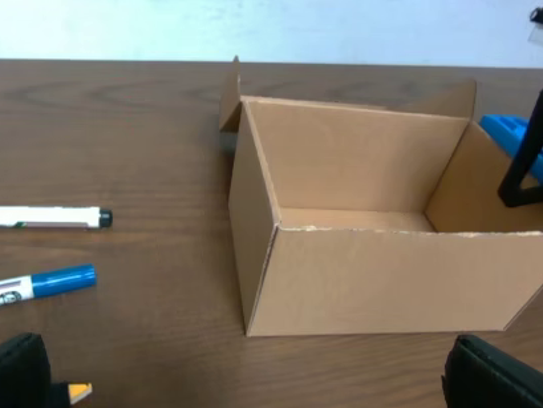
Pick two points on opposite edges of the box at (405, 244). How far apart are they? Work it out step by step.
True size ≈ 16.8 cm
Opposite edges: (402, 110), (407, 333)
Size in pixels = √((407 - 402)² + (333 - 110)²) = 223 px
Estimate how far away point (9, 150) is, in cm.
39.4
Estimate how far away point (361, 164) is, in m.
0.357
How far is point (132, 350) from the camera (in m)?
0.260
